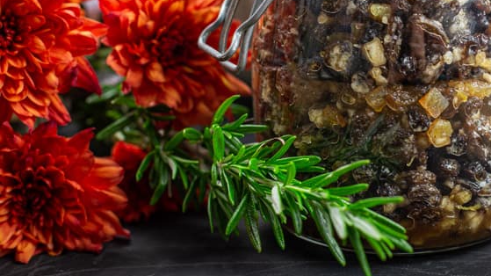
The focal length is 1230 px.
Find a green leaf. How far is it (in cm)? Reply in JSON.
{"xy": [327, 231], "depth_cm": 38.9}
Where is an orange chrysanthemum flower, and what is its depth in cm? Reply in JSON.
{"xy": [168, 44], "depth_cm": 44.8}
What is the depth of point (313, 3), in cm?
41.5
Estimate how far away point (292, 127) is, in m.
0.423
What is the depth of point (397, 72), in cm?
40.2
